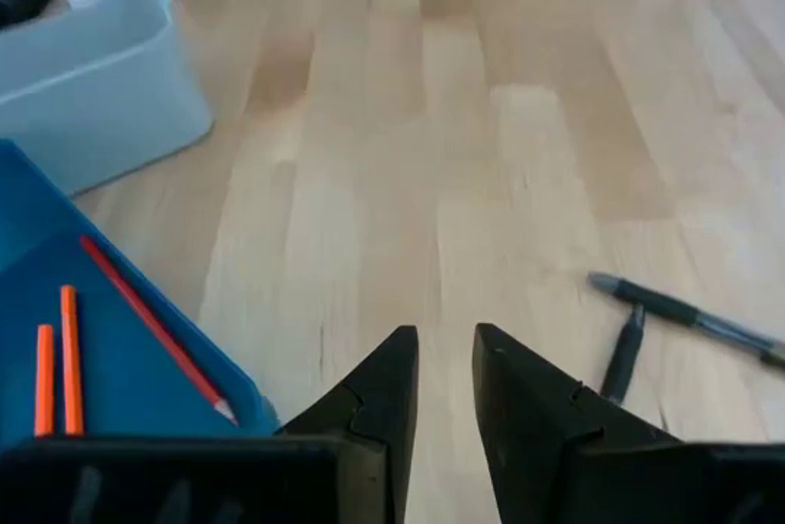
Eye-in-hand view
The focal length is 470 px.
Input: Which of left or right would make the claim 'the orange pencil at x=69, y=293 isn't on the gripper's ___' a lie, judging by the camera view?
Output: Left
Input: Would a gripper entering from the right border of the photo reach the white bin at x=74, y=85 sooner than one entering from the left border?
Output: No
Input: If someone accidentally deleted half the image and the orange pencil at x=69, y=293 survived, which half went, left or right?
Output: Right
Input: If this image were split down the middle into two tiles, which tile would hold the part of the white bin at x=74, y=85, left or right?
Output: Left
